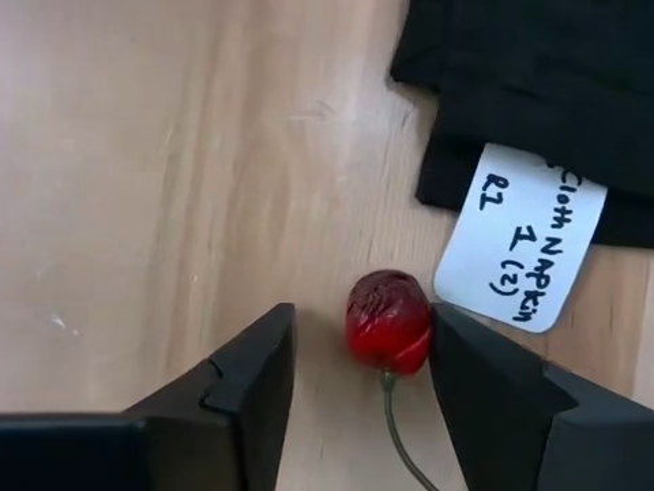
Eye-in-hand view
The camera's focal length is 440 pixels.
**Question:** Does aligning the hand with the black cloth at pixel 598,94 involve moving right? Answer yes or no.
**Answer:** Yes

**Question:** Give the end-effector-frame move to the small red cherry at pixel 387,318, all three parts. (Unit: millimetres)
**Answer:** Right 3 millimeters, up 7 millimeters, back 9 millimeters

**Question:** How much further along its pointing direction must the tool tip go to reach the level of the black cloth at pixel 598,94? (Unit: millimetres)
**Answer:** 22 millimeters

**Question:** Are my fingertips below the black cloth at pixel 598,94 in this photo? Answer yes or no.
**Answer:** Yes

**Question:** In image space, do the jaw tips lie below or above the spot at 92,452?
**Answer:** Above

